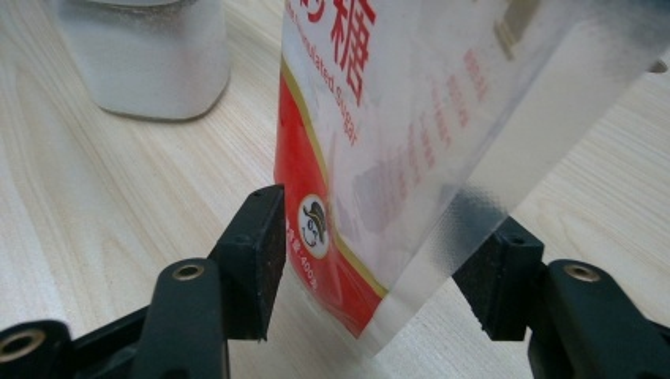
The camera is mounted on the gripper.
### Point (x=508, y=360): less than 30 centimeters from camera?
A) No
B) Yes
B

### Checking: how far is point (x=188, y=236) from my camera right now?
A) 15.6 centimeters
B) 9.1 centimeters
A

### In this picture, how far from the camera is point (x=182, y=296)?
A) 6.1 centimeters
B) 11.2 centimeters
A

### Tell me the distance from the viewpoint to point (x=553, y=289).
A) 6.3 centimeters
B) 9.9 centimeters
A

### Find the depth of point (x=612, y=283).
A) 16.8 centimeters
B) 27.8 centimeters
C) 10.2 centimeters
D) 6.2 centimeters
D

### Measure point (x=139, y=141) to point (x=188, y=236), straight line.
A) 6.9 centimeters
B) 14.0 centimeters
A

